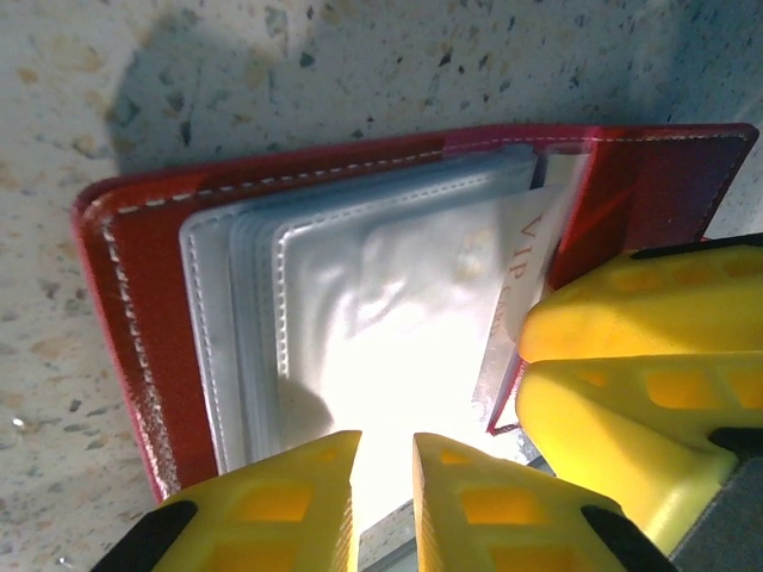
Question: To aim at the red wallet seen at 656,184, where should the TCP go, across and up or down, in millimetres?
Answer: Approximately 68 millimetres right and 42 millimetres up.

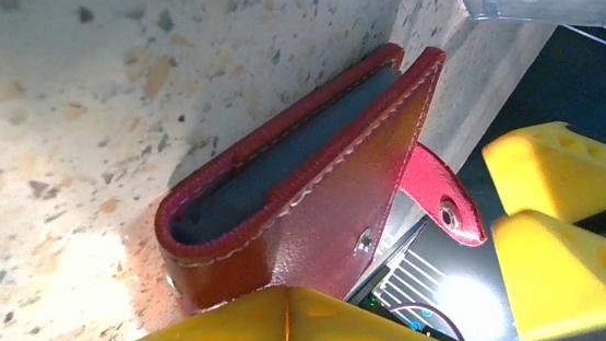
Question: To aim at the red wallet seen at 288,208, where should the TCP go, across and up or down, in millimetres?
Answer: Approximately 0 millimetres right and 31 millimetres up.

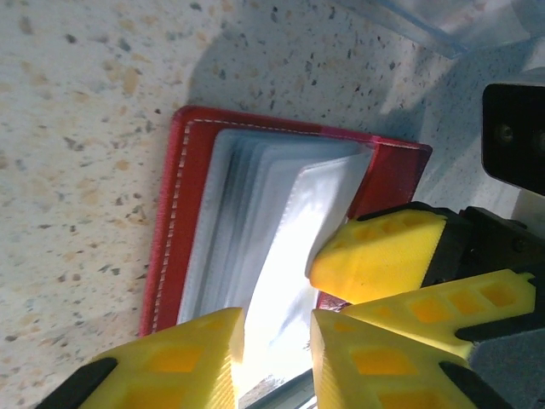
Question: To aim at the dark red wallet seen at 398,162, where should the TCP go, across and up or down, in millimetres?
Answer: Approximately 62 millimetres right and 14 millimetres up.

